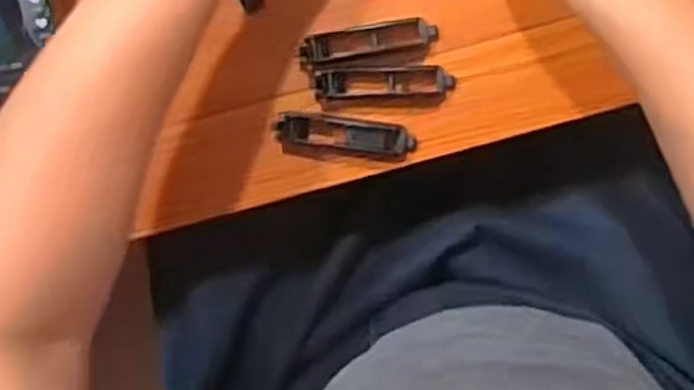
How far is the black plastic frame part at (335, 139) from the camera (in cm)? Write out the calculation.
Endpoints: (272, 128), (417, 144)
Real size: about 7.9 cm
Size in pixels = sqrt((417 - 272)^2 + (144 - 128)^2) = 146 px
Focal length: about 810 px
Distance from the camera = focal length * real size / size in pixels = 810 * 7.9 / 146 = 43.8 cm
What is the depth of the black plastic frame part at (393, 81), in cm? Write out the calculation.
Endpoints: (311, 86), (456, 80)
Real size: about 7.9 cm
Size in pixels = sqrt((456 - 311)^2 + (86 - 80)^2) = 145 px
Distance from the camera = focal length * real size / size in pixels = 810 * 7.9 / 145 = 44.1 cm
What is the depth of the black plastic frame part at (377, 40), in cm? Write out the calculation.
Endpoints: (297, 53), (439, 31)
Real size: about 7.8 cm
Size in pixels = sqrt((439 - 297)^2 + (53 - 31)^2) = 144 px
Distance from the camera = focal length * real size / size in pixels = 810 * 7.8 / 144 = 43.9 cm
